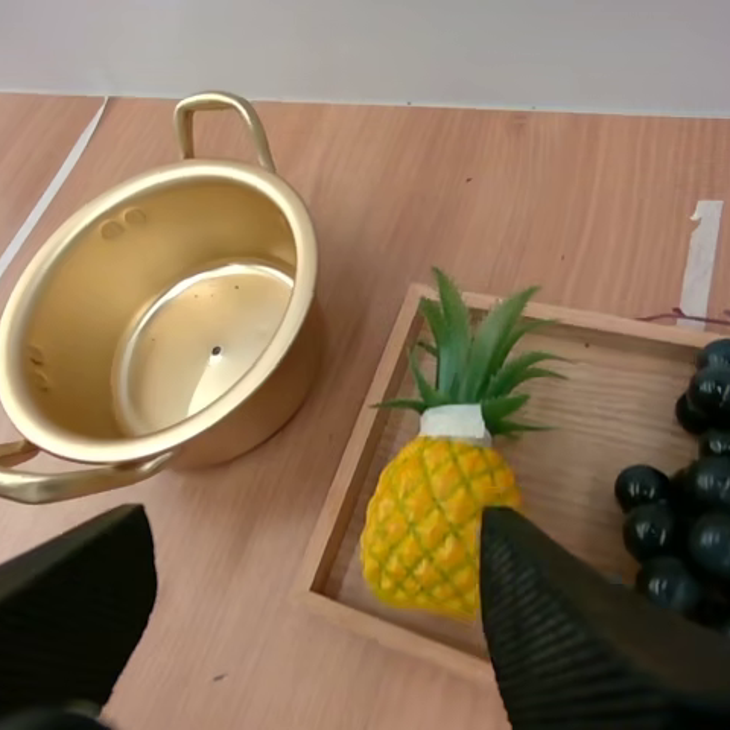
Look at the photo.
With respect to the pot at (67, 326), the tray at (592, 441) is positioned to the right in the frame.
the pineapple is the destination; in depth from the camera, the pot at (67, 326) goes closer
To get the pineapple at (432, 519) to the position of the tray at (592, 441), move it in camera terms 0.073 m right, 0.020 m up and 0.054 m forward.
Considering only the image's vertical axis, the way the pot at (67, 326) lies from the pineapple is up.
